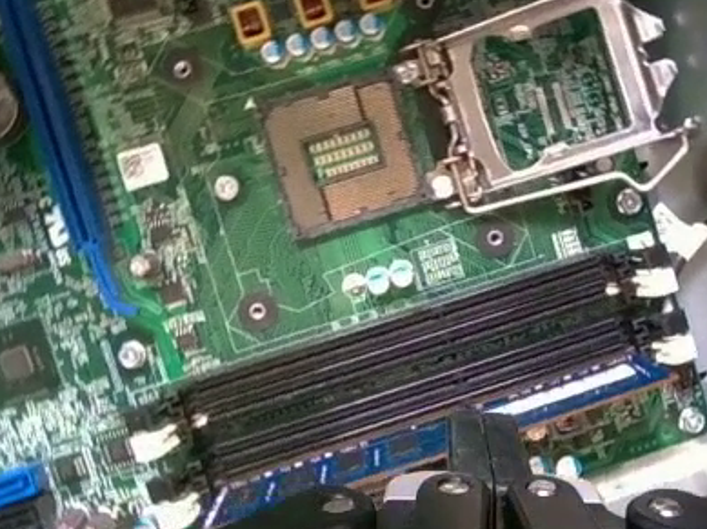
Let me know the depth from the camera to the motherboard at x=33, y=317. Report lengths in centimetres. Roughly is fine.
Maybe 21 centimetres.
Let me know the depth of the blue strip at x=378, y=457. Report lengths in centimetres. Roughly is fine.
Maybe 20 centimetres.
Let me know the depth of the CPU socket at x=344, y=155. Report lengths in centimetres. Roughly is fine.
Maybe 22 centimetres.
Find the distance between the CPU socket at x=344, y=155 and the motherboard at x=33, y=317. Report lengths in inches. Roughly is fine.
Roughly 4 inches in a straight line.
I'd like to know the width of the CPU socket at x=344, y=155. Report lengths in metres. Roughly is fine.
It's about 0.04 metres across.
